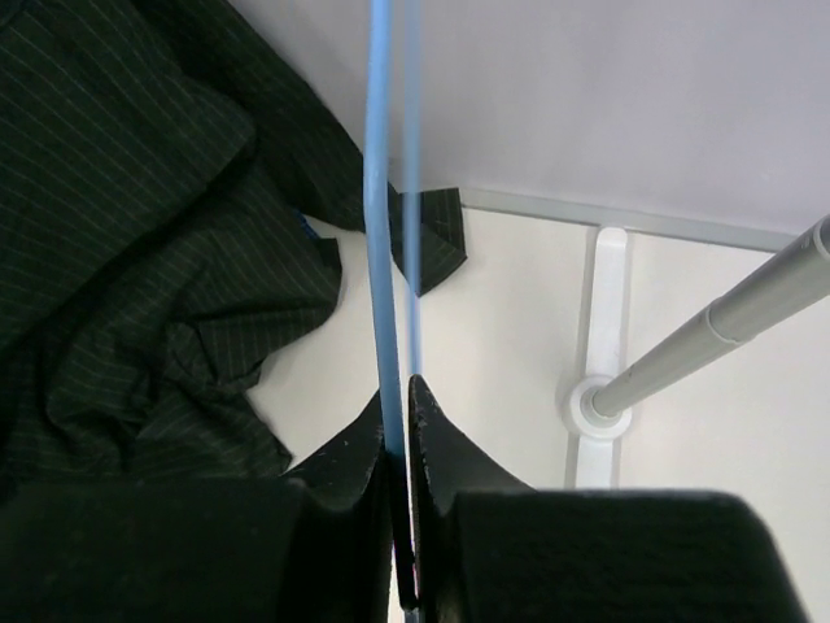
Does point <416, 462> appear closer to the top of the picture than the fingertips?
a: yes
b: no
b

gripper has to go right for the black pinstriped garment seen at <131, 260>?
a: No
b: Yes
a

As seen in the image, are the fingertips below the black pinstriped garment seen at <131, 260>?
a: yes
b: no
a

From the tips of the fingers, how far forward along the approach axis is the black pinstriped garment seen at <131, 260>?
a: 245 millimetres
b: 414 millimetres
a

